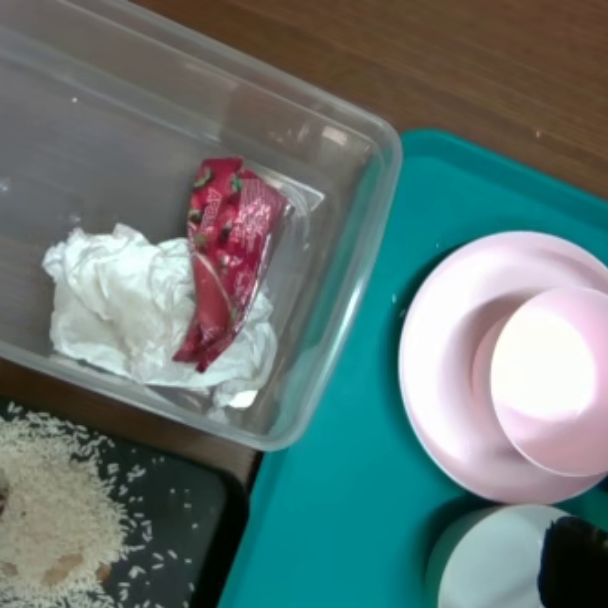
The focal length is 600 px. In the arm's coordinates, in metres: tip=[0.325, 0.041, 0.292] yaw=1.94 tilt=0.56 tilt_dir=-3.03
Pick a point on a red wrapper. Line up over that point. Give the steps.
Red wrapper: at (236, 203)
Going straight down, the gripper lands at: (190, 427)
Gap right in the picture ~ 0.026 m
Gap up in the picture ~ 0.133 m
Picture right, in the arm's axes = (cos(yaw), sin(yaw)) = (cos(1.94), sin(1.94)) = (-0.361, 0.933)
Picture up, in the arm's axes = (-sin(yaw), cos(yaw)) = (-0.933, -0.361)
Move = gap right * picture right + gap up * picture up = 0.026 * (-0.361, 0.933) + 0.133 * (-0.933, -0.361) = (-0.133, -0.024) m
Goal = tip + move = (0.325, 0.041) + (-0.133, -0.024) = (0.192, 0.017) m
Distance to move = sqrt((-0.133)**2 + (-0.024)**2) = 0.135 m
Lined up already (within 0.02 m)? 0.135 >= 0.02, so no
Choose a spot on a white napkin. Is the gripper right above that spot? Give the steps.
White napkin: at (123, 307)
Going straight down, the gripper lands at: (190, 427)
Gap right in the picture ~ -0.039 m
Gap up in the picture ~ 0.068 m
Picture right, in the arm's axes = (cos(yaw), sin(yaw)) = (cos(1.94), sin(1.94)) = (-0.361, 0.933)
Picture up, in the arm's axes = (-sin(yaw), cos(yaw)) = (-0.933, -0.361)
Move = gap right * picture right + gap up * picture up = -0.039 * (-0.361, 0.933) + 0.068 * (-0.933, -0.361) = (-0.049, -0.061) m
Goal = tip + move = (0.325, 0.041) + (-0.049, -0.061) = (0.276, -0.020) m
Distance to move = sqrt((-0.049)**2 + (-0.061)**2) = 0.078 m
Lined up (within 0.02 m)? 0.078 >= 0.02, so no
